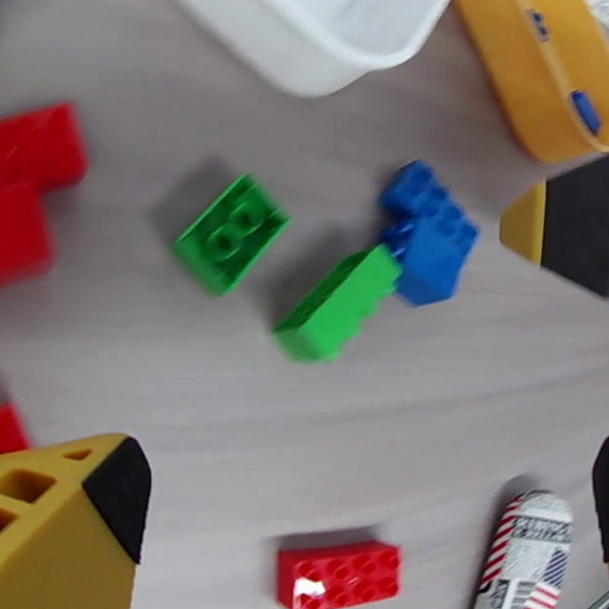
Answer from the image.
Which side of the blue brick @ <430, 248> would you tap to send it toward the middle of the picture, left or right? Right.
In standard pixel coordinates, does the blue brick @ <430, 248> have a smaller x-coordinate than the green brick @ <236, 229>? No.
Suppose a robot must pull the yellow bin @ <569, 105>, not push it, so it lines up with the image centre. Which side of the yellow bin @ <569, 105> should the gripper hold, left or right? Left.
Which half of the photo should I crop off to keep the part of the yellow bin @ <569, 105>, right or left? Left.
